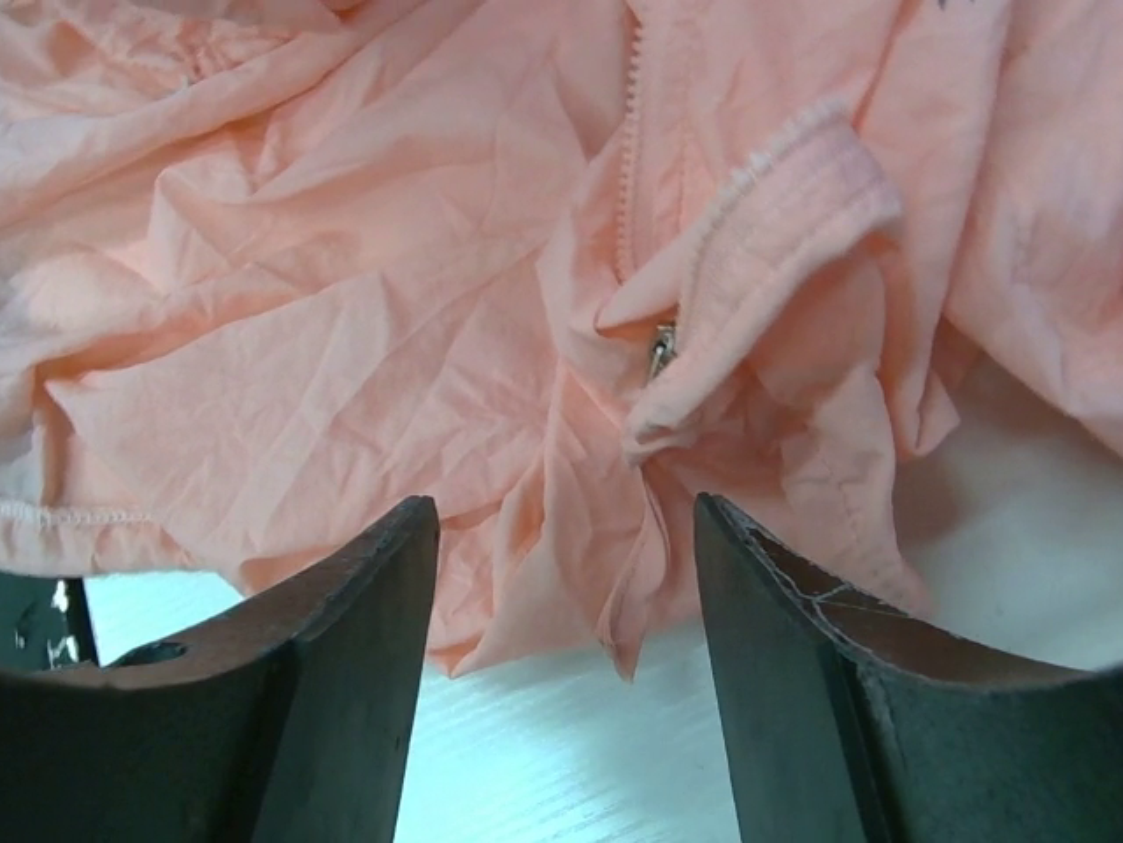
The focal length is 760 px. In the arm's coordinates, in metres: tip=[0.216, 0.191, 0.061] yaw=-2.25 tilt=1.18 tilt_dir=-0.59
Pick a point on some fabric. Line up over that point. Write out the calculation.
Fabric: pixel (304, 241)
Going straight down, the gripper lands at: (588, 526)
Error right in the image ≈ -0.097 m
Error up in the image ≈ 0.098 m
Image right, in the arm's axes = (cos(yaw), sin(yaw)) = (cos(-2.25), sin(-2.25)) = (-0.628, -0.778)
Image up, in the arm's axes = (-sin(yaw), cos(yaw)) = (0.778, -0.628)
Move = error right * image right + error up * image up = -0.097 * (-0.628, -0.778) + 0.098 * (0.778, -0.628) = (0.137, 0.014) m
Target = tip + move = (0.216, 0.191) + (0.137, 0.014) = (0.353, 0.205) m
Length of the move = sqrt(0.137^2 + 0.014^2) = 0.138 m
Lined up to begin with (within 0.02 m)? 0.138 >= 0.02, so no
